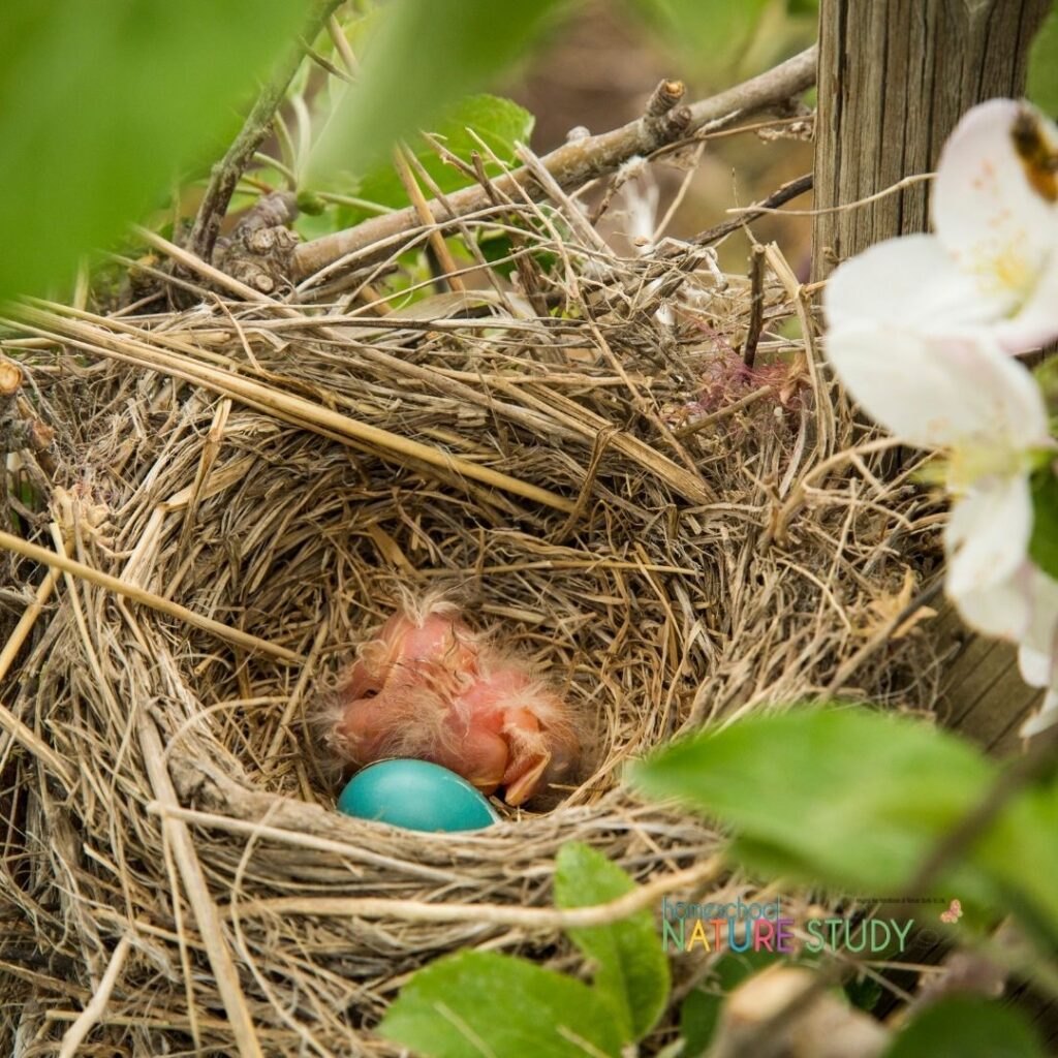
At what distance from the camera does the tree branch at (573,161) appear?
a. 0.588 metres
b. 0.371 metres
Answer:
b
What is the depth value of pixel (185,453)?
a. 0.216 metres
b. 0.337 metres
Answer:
b
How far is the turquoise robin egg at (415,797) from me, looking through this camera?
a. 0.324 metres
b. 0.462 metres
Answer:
a
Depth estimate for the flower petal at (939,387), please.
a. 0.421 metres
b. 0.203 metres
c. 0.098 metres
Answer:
b
